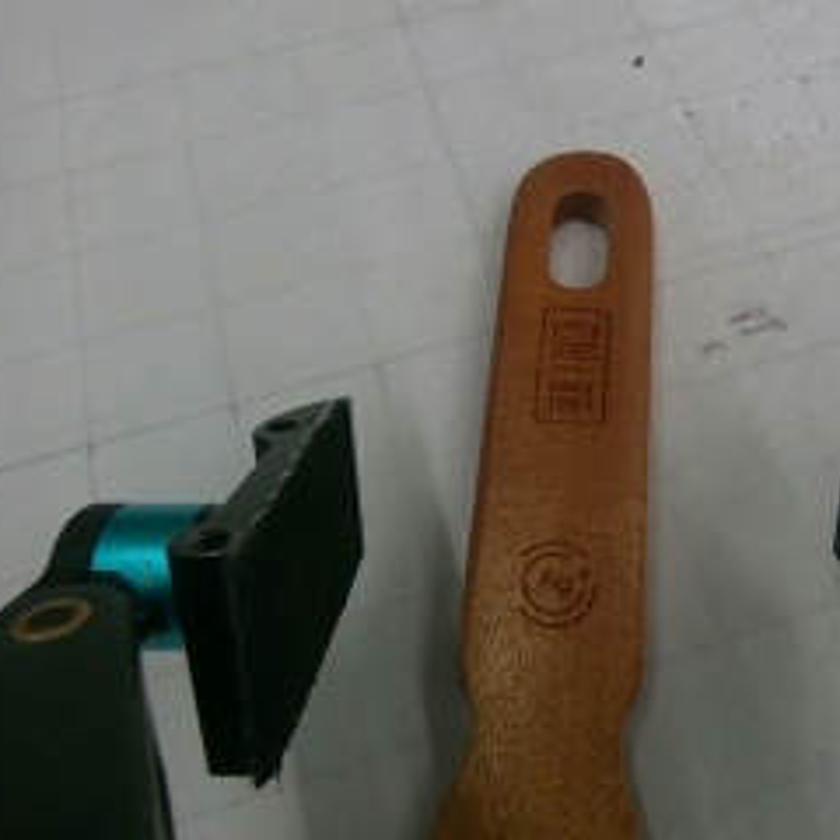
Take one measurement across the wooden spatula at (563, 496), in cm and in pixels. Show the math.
Physical span ≈ 2.4 cm
Edge pixels: (477, 494), (645, 498)
Apparent span = √((645 − 477)² + (498 − 494)²) = 168 px
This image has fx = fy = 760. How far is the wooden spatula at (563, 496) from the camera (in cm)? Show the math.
Depth = focal length × physical span ÷ apparent span = 760 × 2.4 ÷ 168 = 10.9 cm
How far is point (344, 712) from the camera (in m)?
0.105
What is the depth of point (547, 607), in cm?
10.1
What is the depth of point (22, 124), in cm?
15.0
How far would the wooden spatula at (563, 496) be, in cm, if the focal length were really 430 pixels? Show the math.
Depth = focal length × physical span ÷ apparent span = 430 × 2.4 ÷ 168 = 6.1 cm
